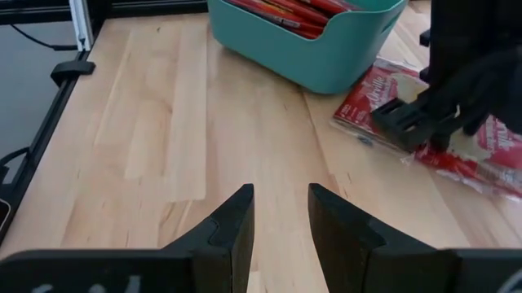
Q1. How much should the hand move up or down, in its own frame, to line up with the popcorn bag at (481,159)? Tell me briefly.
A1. It's 5.7cm down.

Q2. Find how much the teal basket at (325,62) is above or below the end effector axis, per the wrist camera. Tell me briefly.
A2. Target offset 4.2cm up.

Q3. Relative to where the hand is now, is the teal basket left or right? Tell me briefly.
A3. Right, judging by the image.

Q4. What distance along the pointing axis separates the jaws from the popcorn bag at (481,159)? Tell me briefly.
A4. 17.1cm in the pointing direction.

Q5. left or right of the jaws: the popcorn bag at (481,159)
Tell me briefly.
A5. Right for the popcorn bag at (481,159).

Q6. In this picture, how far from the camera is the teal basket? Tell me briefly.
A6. That's 31.2cm.

